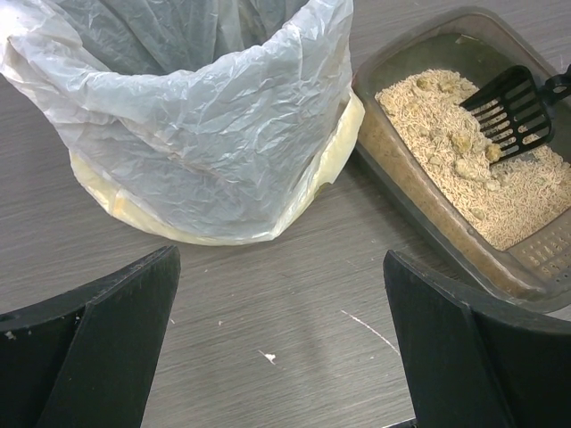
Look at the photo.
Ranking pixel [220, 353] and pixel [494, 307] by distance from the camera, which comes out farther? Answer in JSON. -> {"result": "pixel [220, 353]"}
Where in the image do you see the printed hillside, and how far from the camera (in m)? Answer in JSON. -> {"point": null, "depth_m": null}
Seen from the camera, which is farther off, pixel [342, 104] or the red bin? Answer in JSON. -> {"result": null}
